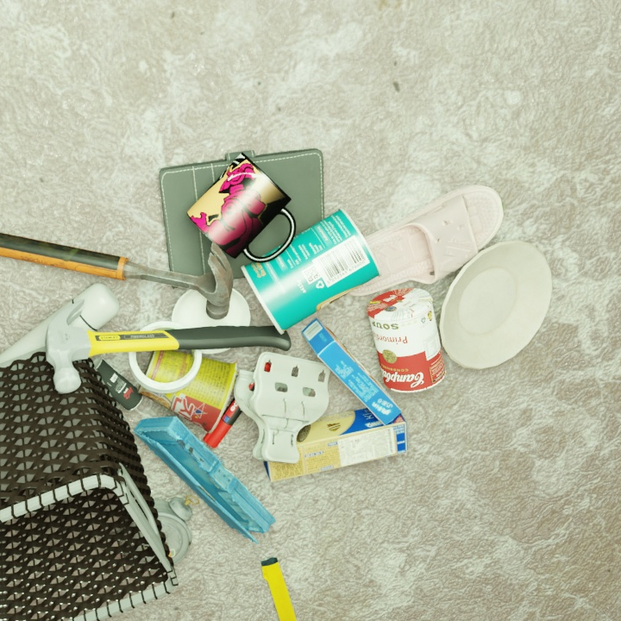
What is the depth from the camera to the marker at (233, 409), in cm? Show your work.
Edges: (253, 372), (211, 448)
True size parallel to the image plane ≈ 12.3 cm
Size in pixels = sqrt((253 - 211)^2 + (448 - 372)^2) = 87 px
Focal length ≈ 790 px
Distance from the camera = focal length * true size / size in pixels = 790 * 12.3 / 87 = 111.7 cm
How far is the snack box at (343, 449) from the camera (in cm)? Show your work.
Edges: (263, 461), (406, 430)
True size parallel to the image plane ≈ 21.1 cm
Size in pixels = sqrt((406 - 263)^2 + (461 - 430)^2) = 146 px
Distance from the camera = focal length * true size / size in pixels = 790 * 21.1 / 146 = 114.2 cm
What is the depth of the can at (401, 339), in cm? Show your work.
Edges: (396, 289), (416, 392)
True size parallel to the image plane ≈ 14.3 cm
Size in pixels = sqrt((416 - 396)^2 + (392 - 289)^2) = 105 px
Distance from the camera = focal length * true size / size in pixels = 790 * 14.3 / 105 = 107.6 cm
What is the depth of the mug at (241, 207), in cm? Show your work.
Edges: (214, 182), (284, 250)
True size parallel to the image plane ≈ 11.7 cm
Size in pixels = sqrt((284 - 214)^2 + (250 - 182)^2) = 98 px
Distance from the camera = focal length * true size / size in pixels = 790 * 11.7 / 98 = 94.3 cm
